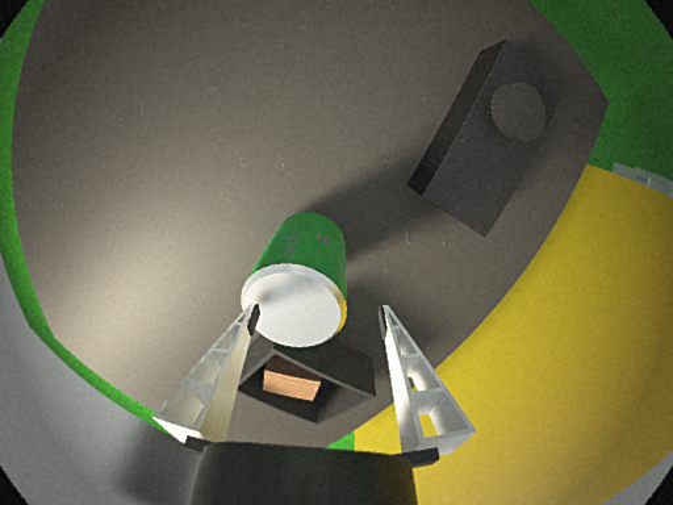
distance from camera to pixel (146, 301)?
Roughly 12.1 inches from the viewpoint.
I'd like to know how much farther the bin at (321, 362) is than the cap at (518, 111) from where the camera is.
The bin at (321, 362) sits 5.5 inches further back.
So how far is the box at (476, 147) from the bin at (321, 362)?
About 10.6 inches.
Estimate, in the real 3D scene, the distance from the block at (289, 379) to the cap at (518, 111).
About 14.7 inches apart.
Which is the more distant of the can at (300, 282) and the block at (289, 379)?
The block is further.
i need the depth for the box at (476, 147)
The depth is 6.4 inches.
distance from camera to pixel (419, 232)?
Approximately 9.8 inches.
